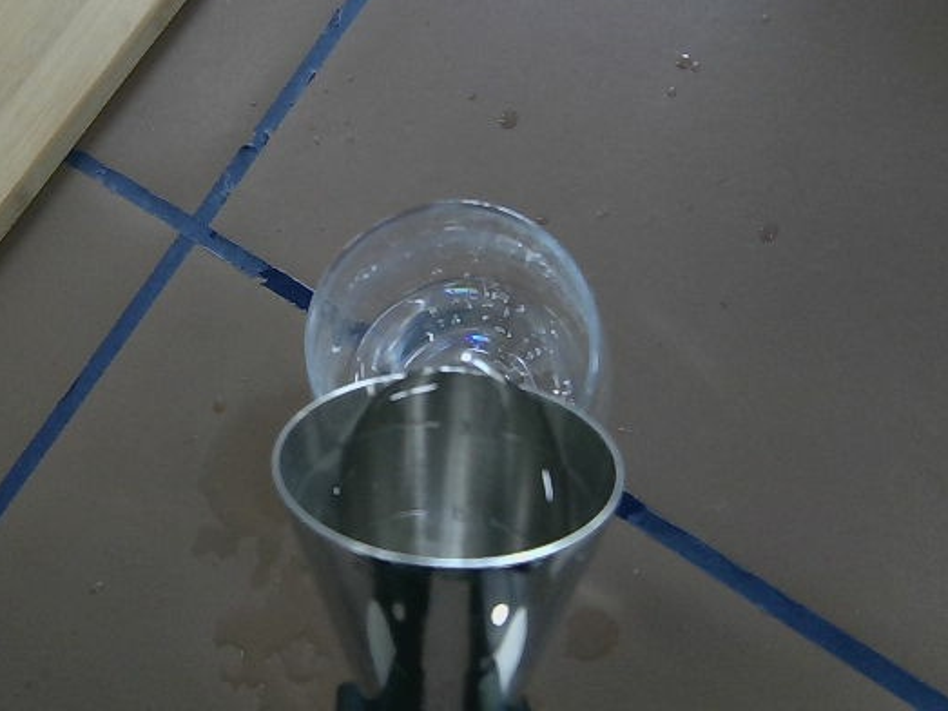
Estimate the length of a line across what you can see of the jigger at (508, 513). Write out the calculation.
Physical size ≈ 7.1 cm
Edges: (321, 591), (623, 467)
Apparent size = √((623 − 321)² + (591 − 467)²) = 326 px
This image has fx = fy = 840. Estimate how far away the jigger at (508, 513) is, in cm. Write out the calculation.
Distance from the camera = focal length × physical size ÷ apparent size = 840 × 7.1 ÷ 326 = 18.3 cm
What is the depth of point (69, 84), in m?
0.431
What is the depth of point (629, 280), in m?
0.375
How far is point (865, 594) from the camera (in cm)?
32.6
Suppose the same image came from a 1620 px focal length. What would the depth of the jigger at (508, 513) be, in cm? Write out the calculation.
Distance from the camera = focal length × physical size ÷ apparent size = 1620 × 7.1 ÷ 326 = 35.3 cm
